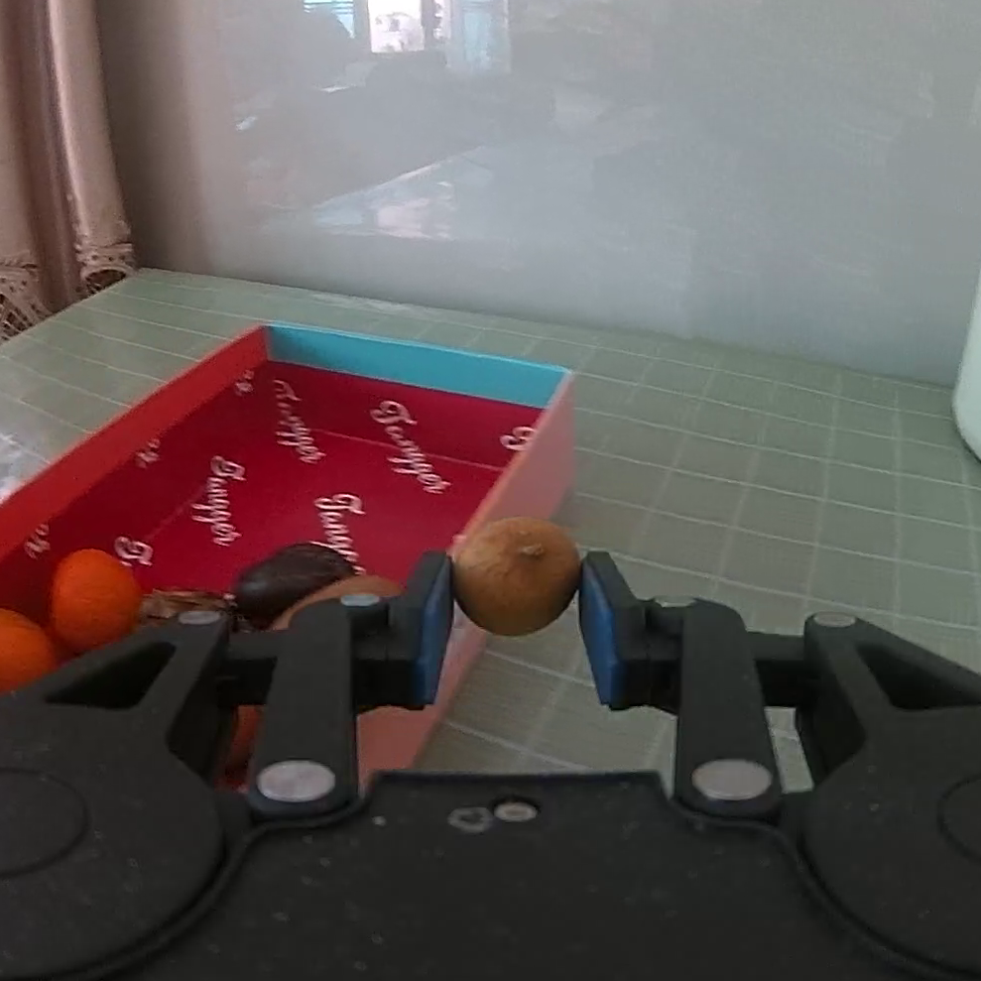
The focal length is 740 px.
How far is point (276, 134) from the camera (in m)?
0.579
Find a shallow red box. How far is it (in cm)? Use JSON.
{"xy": [360, 443], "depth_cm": 36.8}
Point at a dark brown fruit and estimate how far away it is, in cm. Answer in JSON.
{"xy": [299, 569], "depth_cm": 23.8}
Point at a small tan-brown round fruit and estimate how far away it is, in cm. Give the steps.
Pixel: (514, 573)
Endpoints: (517, 518), (517, 635)
Size in the image = 635 − 518 = 117 px
Real size ≈ 2.0 cm
Distance from the camera = focal length × real size / size in the image = 740 × 2.0 / 117 = 12.6 cm
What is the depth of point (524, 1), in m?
0.444
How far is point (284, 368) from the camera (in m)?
0.369
